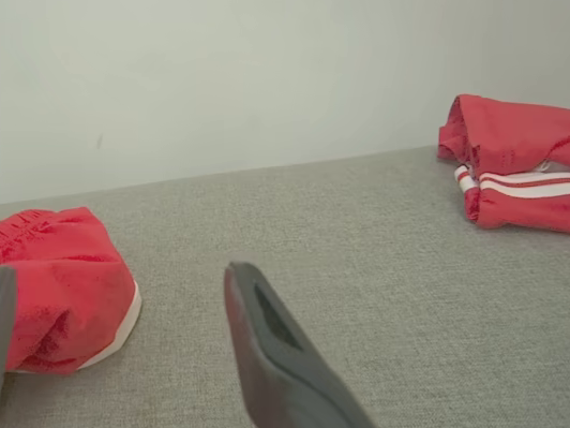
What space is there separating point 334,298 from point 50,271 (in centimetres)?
15.2

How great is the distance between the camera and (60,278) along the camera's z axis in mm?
211

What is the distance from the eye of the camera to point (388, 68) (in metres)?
0.643

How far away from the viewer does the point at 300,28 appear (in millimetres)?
608

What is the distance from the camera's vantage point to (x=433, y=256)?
0.330 m

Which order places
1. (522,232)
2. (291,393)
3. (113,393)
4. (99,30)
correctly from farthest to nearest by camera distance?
(99,30), (522,232), (113,393), (291,393)

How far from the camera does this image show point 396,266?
1.055 feet

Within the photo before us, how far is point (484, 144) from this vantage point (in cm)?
38.9

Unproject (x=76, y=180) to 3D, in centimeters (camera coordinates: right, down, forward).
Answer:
(-25.5, -4.5, 62.5)

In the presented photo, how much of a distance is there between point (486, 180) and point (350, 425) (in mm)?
326

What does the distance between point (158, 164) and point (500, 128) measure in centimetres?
36.7

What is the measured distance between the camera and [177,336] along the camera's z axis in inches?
10.28

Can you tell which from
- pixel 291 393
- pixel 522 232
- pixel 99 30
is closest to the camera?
pixel 291 393

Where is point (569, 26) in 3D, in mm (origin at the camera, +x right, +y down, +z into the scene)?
(288, -193, 659)

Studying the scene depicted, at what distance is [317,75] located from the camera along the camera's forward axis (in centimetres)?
63.1

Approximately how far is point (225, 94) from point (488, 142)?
0.315 meters

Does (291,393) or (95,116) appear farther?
(95,116)

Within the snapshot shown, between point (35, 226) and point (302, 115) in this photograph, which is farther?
point (302, 115)

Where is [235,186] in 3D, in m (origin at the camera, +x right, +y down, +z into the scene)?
(-0.041, -0.024, 0.444)

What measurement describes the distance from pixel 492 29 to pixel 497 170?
1.056ft

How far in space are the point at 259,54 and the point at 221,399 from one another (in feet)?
1.514

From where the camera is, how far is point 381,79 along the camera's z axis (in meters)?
0.647

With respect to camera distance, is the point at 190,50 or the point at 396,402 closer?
the point at 396,402
